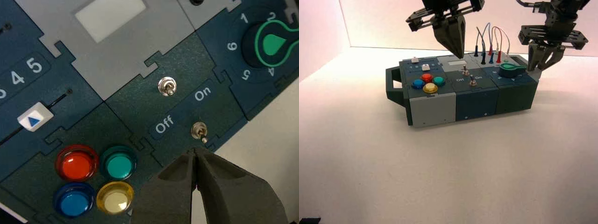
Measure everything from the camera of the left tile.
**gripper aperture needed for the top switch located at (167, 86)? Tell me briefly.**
The width of the top switch located at (167, 86) is 0.7 inches.

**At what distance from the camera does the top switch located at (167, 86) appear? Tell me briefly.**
The estimated depth of the top switch located at (167, 86) from the camera is 7.5 inches.

